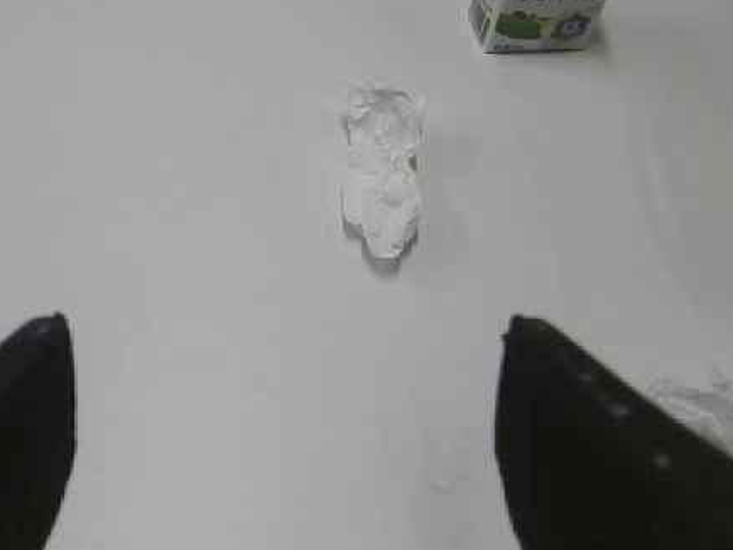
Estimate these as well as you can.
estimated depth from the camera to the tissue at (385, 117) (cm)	42
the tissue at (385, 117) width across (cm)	3
